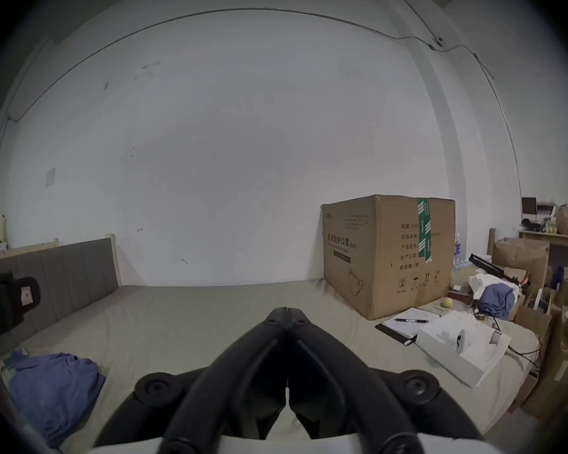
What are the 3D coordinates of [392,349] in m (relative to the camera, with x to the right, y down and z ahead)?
(0.337, 0.379, 0.438)

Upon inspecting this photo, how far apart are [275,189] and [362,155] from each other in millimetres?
691

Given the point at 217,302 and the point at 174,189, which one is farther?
the point at 174,189

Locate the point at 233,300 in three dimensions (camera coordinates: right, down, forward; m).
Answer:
(-0.259, 0.379, 0.896)

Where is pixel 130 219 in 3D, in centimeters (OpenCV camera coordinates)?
(-107.5, -6.2, 103.3)

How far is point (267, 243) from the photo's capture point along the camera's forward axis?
3.869ft

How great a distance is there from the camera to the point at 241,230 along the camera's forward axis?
115.3 centimetres

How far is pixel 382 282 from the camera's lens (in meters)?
0.63

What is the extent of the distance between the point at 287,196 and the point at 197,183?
22.94 inches

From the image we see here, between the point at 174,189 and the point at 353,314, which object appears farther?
the point at 174,189

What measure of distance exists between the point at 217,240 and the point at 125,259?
2.482 ft

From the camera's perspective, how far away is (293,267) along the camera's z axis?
120.6 cm

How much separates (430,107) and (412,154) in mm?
750

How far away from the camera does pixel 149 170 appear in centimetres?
104.2

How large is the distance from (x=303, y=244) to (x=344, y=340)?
73.3cm

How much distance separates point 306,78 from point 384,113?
0.70 meters

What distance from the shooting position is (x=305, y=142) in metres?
1.18

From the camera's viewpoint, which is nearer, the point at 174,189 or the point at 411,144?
the point at 174,189

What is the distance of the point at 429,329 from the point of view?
1.334 feet

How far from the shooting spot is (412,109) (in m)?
1.27

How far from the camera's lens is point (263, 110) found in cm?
112.6

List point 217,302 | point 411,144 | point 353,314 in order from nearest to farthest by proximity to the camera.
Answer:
point 353,314 < point 217,302 < point 411,144

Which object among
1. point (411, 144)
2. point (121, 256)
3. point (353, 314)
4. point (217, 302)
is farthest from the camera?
point (411, 144)
